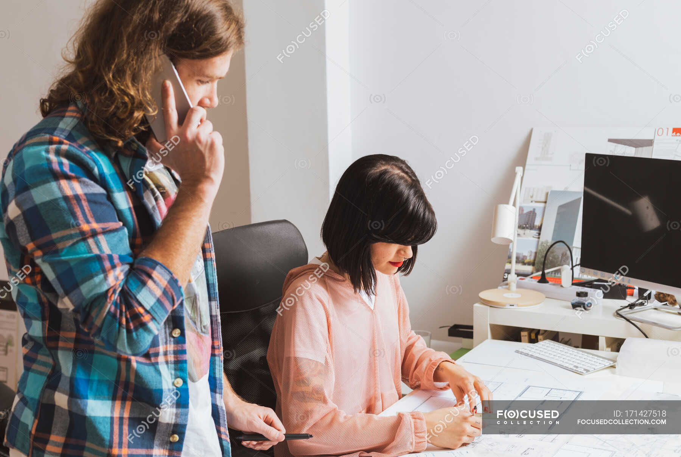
Which is the more faraway one, the desk lamp seen at x=507, y=238 or the black pen seen at x=267, y=439? -> the desk lamp
Who's farther from the camera here, the smartphone seen at x=159, y=101 or the white keyboard seen at x=565, y=357? -> the white keyboard
Give me the range from the camera to the surface at x=348, y=380. [centimetres] -> 198 cm
The surface at x=656, y=362 vs the surface at x=201, y=151: is the first one nearer the camera? Reply YES or NO. -> NO
Tell me the distance from the camera to the surface at x=48, y=14. [centimetres] -> 336 cm
Using depth, how far is the smartphone seen at x=159, y=101 from the black pen seen at x=267, y=439 in centimetres? -> 66 cm
